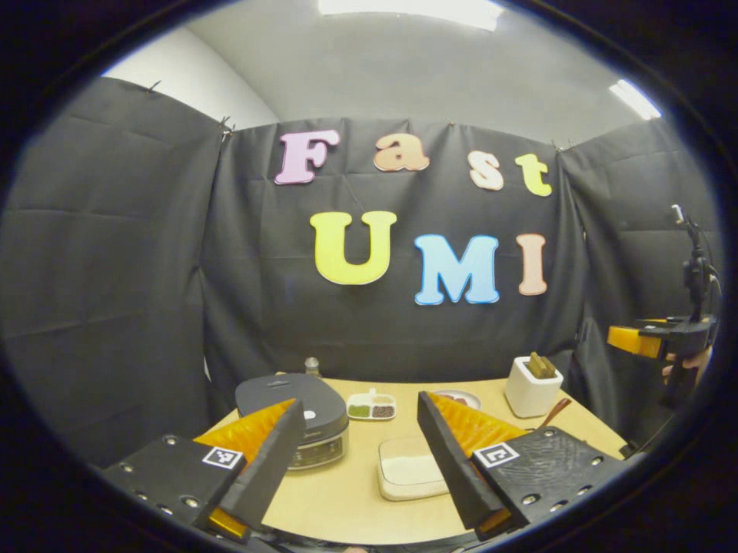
the surface at (550,312) depth from viewpoint = 35.1 inches.
depth at the surface at (171,220) = 30.6 inches.
range to the surface at (344,163) = 38.7 inches.
distance camera to the surface at (507,256) = 35.8 inches.
the surface at (187,187) distance from lens = 33.5 inches.
